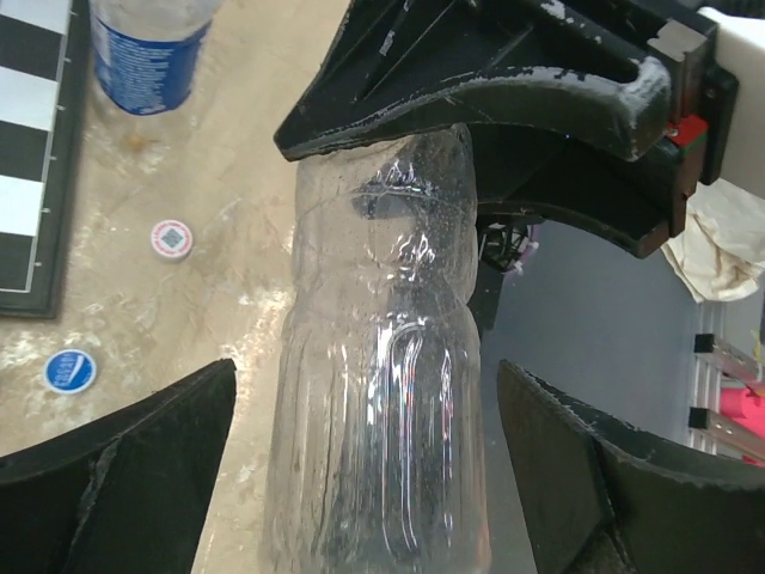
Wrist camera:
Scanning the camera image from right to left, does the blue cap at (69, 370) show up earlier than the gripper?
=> no
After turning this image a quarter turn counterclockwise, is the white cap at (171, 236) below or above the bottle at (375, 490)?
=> below
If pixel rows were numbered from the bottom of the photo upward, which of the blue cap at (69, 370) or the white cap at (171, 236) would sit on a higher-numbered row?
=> the white cap
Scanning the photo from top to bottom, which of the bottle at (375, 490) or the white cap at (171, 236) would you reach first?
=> the white cap
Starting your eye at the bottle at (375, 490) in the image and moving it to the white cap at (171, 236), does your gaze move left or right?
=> left
